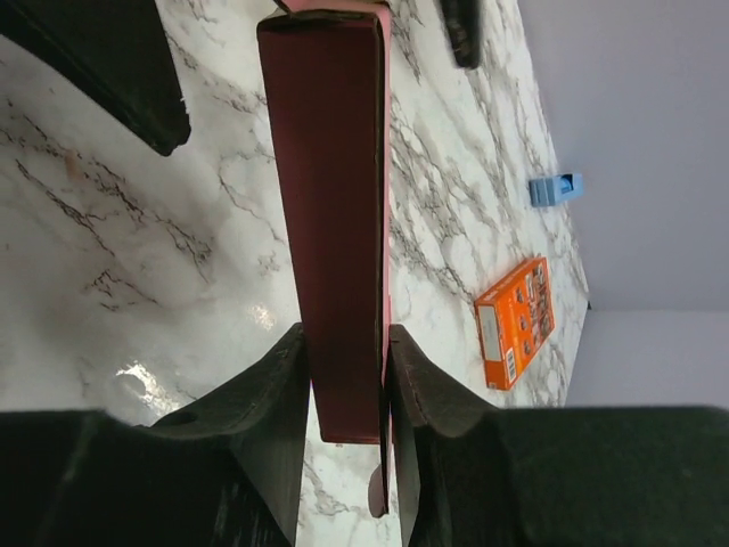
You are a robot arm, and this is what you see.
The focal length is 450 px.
more distant: point column 601, row 92 or point column 433, row 196	point column 601, row 92
lens-to-point column 574, row 141 distance	68.9 centimetres
est. distance point column 601, row 92 to point column 461, row 491	71.9 centimetres
point column 489, row 34 vs point column 461, row 491 nearer camera	point column 461, row 491
d(point column 301, row 210, point column 433, row 196)	31.5 centimetres
